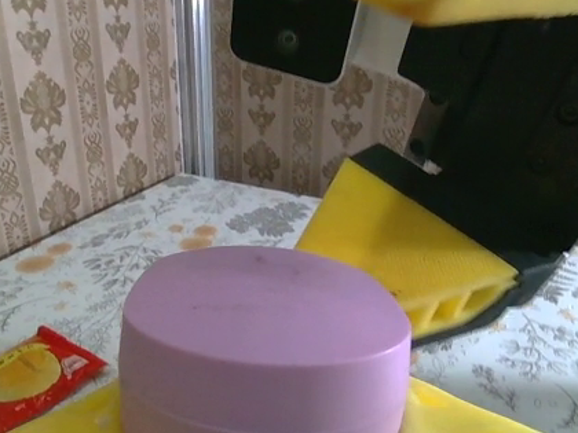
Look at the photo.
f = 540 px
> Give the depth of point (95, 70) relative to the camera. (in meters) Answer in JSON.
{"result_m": 0.691}
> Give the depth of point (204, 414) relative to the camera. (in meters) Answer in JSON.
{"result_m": 0.057}
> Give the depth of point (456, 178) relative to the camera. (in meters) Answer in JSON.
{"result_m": 0.166}
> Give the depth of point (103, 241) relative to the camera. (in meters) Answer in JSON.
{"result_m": 0.639}
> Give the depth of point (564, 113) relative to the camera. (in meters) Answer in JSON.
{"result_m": 0.137}
